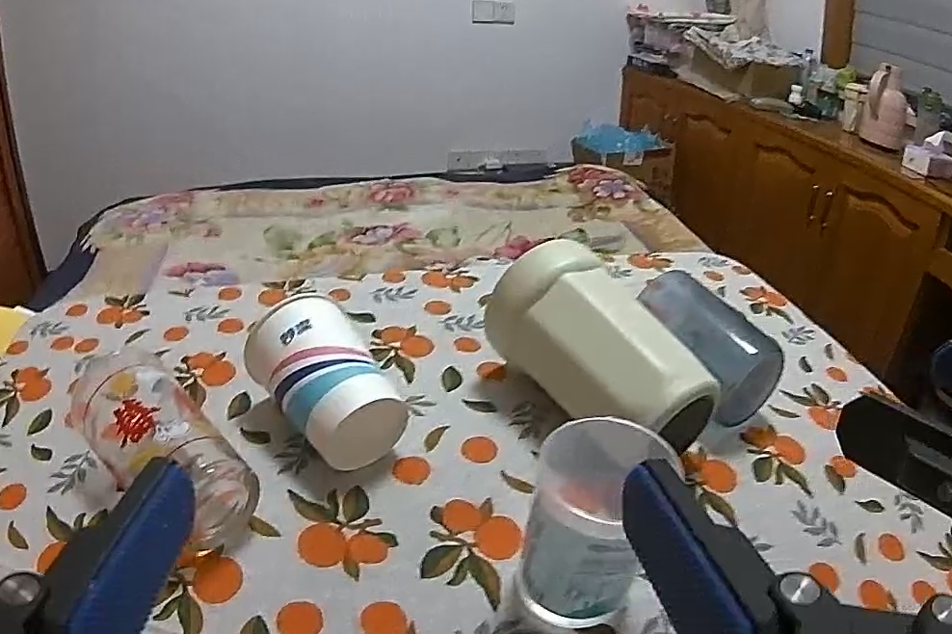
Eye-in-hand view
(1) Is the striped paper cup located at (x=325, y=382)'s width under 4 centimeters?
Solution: no
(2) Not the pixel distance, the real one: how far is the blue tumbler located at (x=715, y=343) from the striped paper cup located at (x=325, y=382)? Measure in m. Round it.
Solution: approximately 0.24 meters
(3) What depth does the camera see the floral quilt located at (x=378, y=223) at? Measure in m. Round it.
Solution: approximately 1.31 meters
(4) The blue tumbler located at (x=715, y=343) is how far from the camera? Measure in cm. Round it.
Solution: approximately 33 centimeters
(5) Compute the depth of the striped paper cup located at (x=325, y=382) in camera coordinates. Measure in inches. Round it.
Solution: approximately 12 inches
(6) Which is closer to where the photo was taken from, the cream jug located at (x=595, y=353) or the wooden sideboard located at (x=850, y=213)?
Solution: the cream jug
